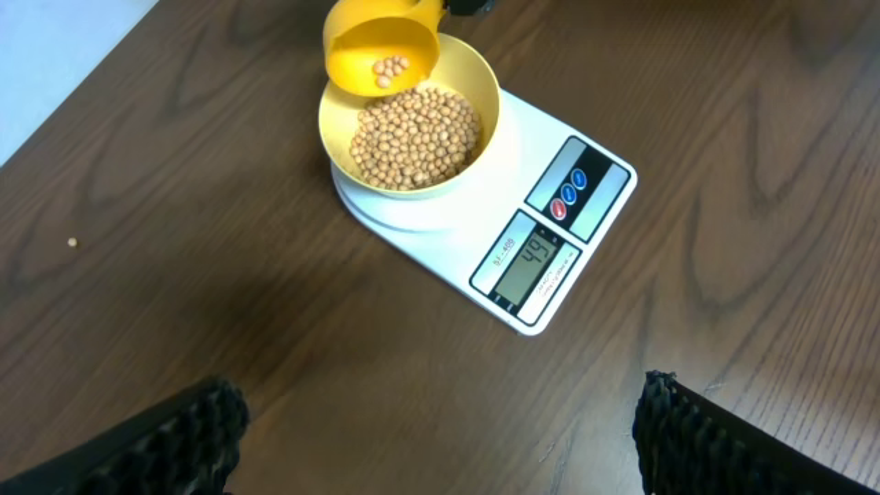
### For the scoop @ <381, 48>, what's the left/right correction for the gripper? Reply in plain English.
I need to move sideways to line up with the scoop @ <381, 48>, and the move is 3.5 cm left.

### Which way in the onboard image, up or down, gets the tool pointing at the scoop @ <381, 48>? Reply in plain English.
To aim directly at the scoop @ <381, 48>, the end effector must shift, in its own camera frame, up.

### After going 30 cm forward, am I still short of the scoop @ <381, 48>? Yes or no?
no

